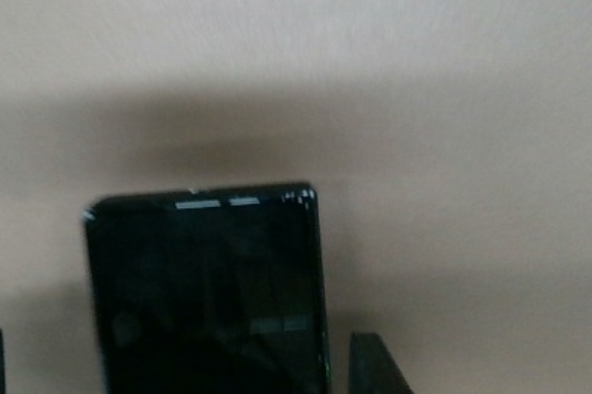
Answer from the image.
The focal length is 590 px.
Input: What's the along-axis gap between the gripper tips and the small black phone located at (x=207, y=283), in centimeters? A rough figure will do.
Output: 1 centimeter
